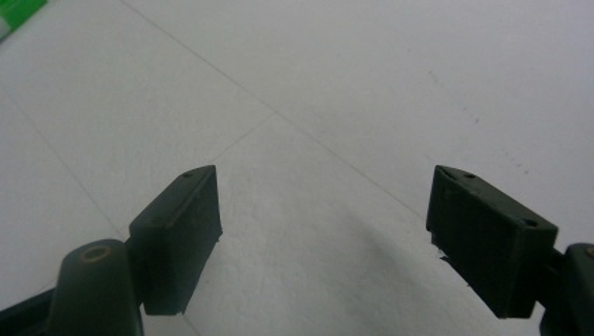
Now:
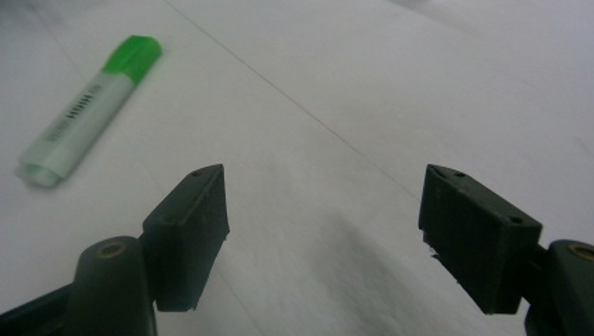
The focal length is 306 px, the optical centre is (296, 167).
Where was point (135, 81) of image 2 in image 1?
[9, 23]
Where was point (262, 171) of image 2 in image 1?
[144, 105]
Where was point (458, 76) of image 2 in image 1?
[340, 26]
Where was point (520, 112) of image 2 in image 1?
[389, 54]
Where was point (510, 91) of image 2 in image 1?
[383, 38]
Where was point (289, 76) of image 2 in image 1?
[181, 25]
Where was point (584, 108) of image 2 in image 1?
[440, 52]
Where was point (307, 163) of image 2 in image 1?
[190, 97]
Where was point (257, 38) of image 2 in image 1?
out of view
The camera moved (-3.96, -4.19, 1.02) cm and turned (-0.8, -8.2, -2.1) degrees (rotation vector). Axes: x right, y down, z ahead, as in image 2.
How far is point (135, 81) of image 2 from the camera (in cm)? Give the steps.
Same point in image 1: (9, 23)
Lens distortion: small
With the camera's turn undone = (9, 23) rotated by (0.8, 8.2, 2.1) degrees = (85, 25)
Parallax in y = 25 - 81 = -56 px
Pixels from centre = 25 - 167 = -142 px
Depth = (focal length * move down - pixels from centre * move ahead) / parallax = (306 * (-4.19) - (-142) * 1.02) / (-56) = (-1282.14 - (-144.84)) / (-56) = -1137.3 / (-56) = 20.3 cm
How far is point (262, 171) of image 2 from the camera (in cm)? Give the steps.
Same point in image 1: (144, 105)
Lens distortion: small
With the camera's turn undone = (144, 105) rotated by (0.8, 8.2, 2.1) degrees = (197, 100)
Parallax in y = 100 - 171 = -71 px
Pixels from centre = 100 - 167 = -67 px
Depth = (focal length * move down - pixels from centre * move ahead) / parallax = (306 * (-4.19) - (-67) * 1.02) / (-71) = (-1282.14 - (-68.34)) / (-71) = -1213.8 / (-71) = 17.1 cm
